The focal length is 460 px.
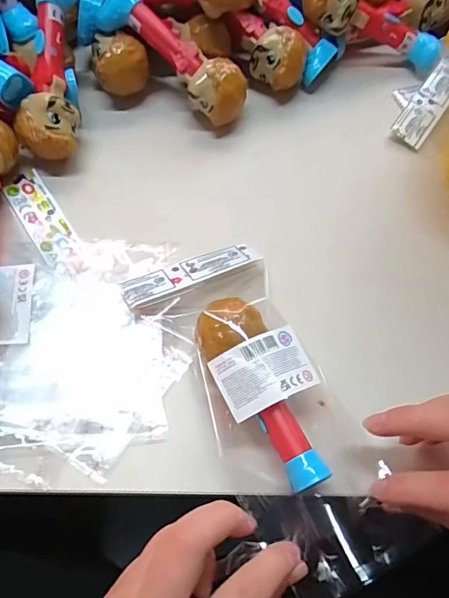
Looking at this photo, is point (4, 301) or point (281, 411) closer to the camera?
point (281, 411)

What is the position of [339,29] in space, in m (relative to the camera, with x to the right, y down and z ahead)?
(0.096, -0.223, 0.406)

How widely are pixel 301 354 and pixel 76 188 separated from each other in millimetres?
219

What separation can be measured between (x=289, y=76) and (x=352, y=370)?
0.825 ft

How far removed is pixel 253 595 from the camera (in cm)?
19.4

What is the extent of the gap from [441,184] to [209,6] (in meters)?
0.231

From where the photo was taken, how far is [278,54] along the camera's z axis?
0.392 meters

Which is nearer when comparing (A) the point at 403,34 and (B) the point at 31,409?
(B) the point at 31,409

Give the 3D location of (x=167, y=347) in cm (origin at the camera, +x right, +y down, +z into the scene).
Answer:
(-3.8, 3.2, 30.6)

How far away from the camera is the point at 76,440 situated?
0.901 feet

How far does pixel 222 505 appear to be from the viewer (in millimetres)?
218

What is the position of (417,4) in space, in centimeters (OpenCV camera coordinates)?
(17.2, -26.0, 43.6)

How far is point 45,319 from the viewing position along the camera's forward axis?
311 mm

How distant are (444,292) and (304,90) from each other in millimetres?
216

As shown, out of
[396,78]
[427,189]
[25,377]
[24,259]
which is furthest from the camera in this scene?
[396,78]

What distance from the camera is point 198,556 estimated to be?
0.640ft

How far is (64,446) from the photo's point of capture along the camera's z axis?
0.272 metres

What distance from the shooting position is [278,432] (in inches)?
10.12

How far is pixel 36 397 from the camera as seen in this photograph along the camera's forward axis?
0.285 m

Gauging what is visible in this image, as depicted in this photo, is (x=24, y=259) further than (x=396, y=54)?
No

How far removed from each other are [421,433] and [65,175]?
1.022ft

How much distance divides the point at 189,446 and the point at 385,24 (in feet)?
1.280

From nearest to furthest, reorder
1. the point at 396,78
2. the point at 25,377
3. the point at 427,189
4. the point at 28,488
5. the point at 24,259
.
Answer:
the point at 28,488 → the point at 25,377 → the point at 24,259 → the point at 427,189 → the point at 396,78
